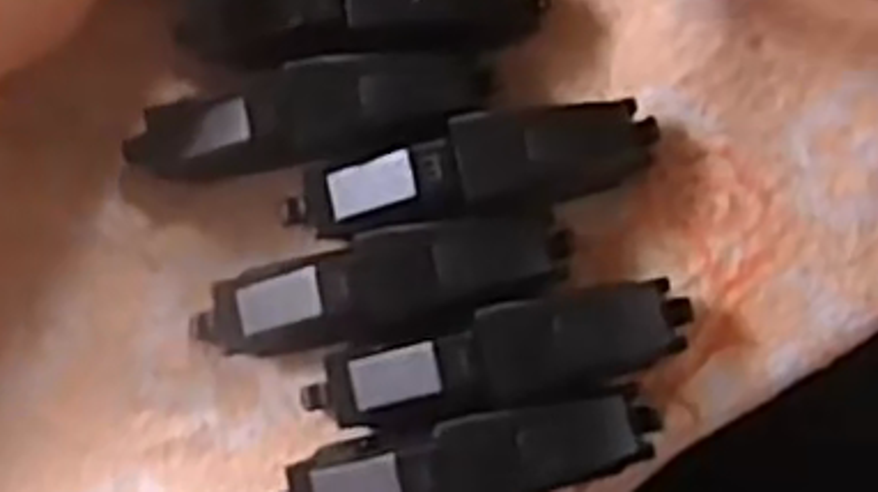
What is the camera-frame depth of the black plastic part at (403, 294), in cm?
27.5
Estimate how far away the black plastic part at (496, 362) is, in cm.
27.2
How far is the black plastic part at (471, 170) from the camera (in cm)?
28.0
